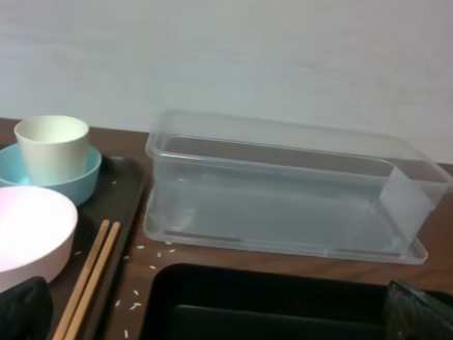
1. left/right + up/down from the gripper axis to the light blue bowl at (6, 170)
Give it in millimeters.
236 left and 72 down
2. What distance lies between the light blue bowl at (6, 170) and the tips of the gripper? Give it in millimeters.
373
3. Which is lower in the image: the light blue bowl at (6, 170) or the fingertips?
the fingertips
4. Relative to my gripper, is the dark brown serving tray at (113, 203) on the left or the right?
left
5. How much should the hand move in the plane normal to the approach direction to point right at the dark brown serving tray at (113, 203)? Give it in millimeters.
121 left and 118 down
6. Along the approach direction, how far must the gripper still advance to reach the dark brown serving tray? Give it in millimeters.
287
